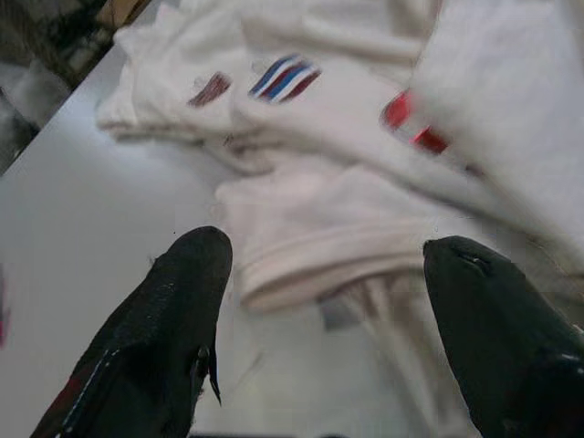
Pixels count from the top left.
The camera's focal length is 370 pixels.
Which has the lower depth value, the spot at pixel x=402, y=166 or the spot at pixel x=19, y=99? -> The spot at pixel x=402, y=166, I think.
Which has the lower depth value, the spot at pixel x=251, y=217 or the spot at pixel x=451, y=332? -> The spot at pixel x=451, y=332, I think.
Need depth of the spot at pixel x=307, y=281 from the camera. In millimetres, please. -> It's about 132 millimeters away.
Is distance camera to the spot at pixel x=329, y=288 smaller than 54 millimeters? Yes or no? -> no
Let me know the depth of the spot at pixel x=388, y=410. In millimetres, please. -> It's roughly 133 millimeters from the lens.
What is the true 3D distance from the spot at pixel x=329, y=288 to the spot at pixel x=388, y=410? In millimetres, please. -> 49 millimeters
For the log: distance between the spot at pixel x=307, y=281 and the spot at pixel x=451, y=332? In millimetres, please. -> 58 millimeters or so.
